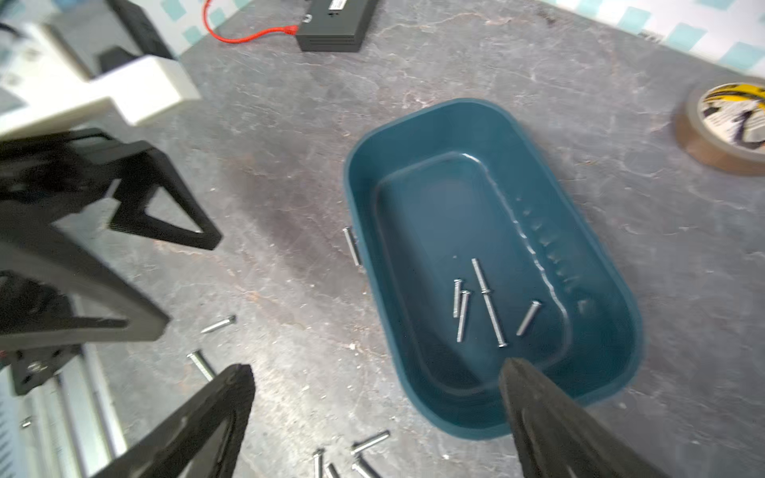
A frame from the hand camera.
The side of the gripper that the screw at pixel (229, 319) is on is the left.
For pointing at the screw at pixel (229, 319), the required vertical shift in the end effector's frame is down.
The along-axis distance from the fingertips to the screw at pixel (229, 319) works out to 152mm.
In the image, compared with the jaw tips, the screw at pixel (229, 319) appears higher.
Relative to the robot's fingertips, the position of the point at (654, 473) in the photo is lower.
